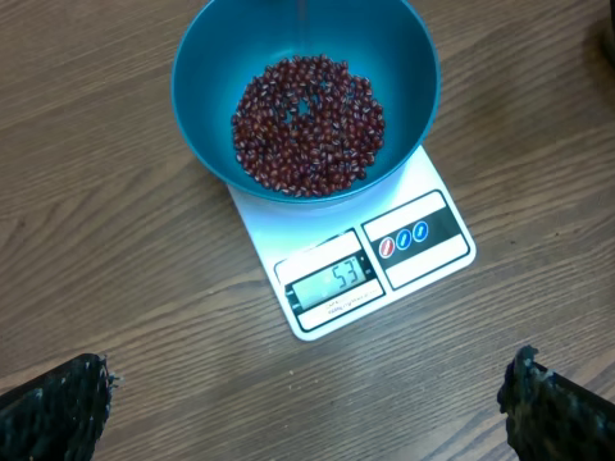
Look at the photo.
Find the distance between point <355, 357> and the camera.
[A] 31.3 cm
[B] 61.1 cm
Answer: [A] 31.3 cm
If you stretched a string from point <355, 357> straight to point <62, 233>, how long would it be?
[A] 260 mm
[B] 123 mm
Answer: [A] 260 mm
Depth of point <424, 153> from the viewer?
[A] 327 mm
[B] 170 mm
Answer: [A] 327 mm
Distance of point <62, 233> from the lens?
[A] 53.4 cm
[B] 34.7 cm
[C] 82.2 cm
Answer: [B] 34.7 cm
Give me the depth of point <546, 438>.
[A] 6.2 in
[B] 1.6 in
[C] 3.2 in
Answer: [C] 3.2 in
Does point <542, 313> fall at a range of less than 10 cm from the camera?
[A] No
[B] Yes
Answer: [A] No
